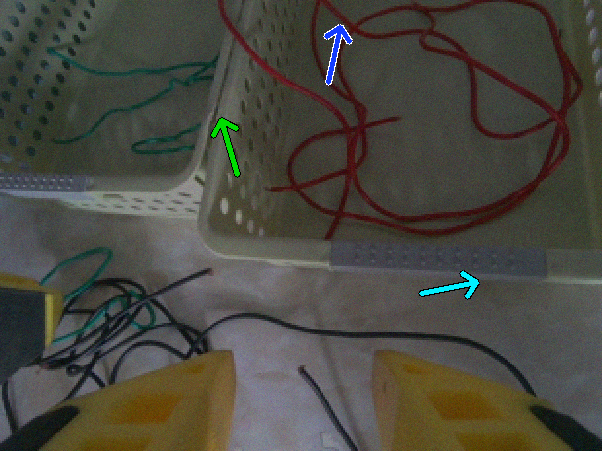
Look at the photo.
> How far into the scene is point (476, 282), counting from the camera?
213 mm
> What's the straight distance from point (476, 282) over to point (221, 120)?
168 mm
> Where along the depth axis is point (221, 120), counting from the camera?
190 mm
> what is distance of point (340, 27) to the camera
295 mm
